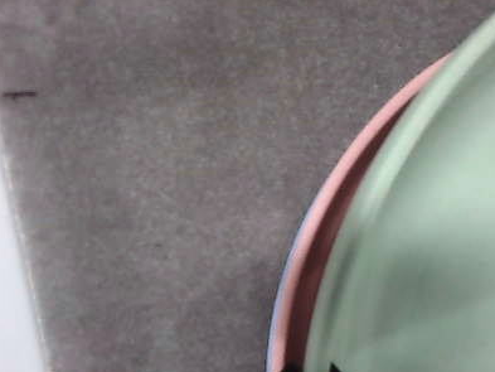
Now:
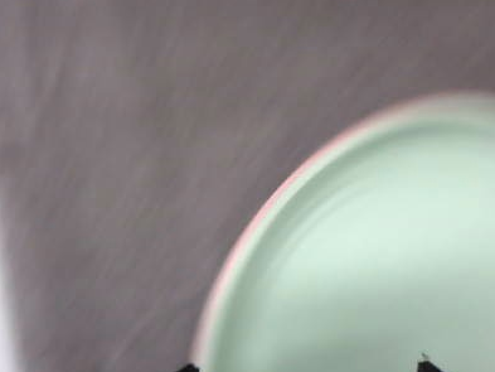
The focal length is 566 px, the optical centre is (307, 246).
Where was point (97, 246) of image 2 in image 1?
[136, 200]
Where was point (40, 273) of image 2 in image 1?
[67, 233]
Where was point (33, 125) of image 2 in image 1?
[52, 45]
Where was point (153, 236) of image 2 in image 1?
[204, 187]
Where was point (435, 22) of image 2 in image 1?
out of view
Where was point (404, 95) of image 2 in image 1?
out of view
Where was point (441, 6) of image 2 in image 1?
out of view
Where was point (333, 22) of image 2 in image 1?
out of view
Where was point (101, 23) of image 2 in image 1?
out of view
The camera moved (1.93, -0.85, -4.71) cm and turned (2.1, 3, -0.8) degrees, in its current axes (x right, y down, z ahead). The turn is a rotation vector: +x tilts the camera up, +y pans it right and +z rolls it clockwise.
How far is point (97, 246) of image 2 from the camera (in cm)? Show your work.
In image 1: (136, 200)
Lens distortion: small
Without the rotation = (136, 200) rotated by (-2.1, -3, 0.8) degrees = (104, 218)
Disparity in y = 218 − 246 = -28 px
Pixels from centre = 218 − 246 = -28 px
Depth = (focal length × move down − pixels from centre × move ahead) ÷ disparity = (566 × (-0.85) − (-28) × (-4.71)) ÷ (-28) = (-481.1 − 131.88) ÷ (-28) = -612.98 ÷ (-28) = 21.9 cm
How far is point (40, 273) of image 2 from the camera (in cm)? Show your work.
In image 1: (67, 233)
Lens distortion: small
Without the rotation = (67, 233) rotated by (-2.1, -3, 0.8) degrees = (31, 250)
Disparity in y = 250 − 273 = -23 px
Pixels from centre = 250 − 246 = 4 px
Depth = (focal length × move down − pixels from centre × move ahead) ÷ disparity = (566 × (-0.85) − 4 × (-4.71)) ÷ (-23) = (-481.1 − (-18.84)) ÷ (-23) = -462.26 ÷ (-23) = 20.1 cm
